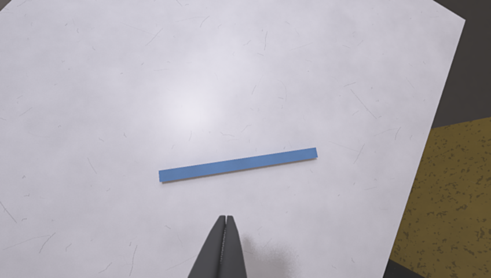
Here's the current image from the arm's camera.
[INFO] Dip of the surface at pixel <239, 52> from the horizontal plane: 0°
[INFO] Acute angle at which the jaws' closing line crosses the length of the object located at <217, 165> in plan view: 10°
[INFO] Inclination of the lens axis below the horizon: 78°
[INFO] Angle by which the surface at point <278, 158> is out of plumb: 90°
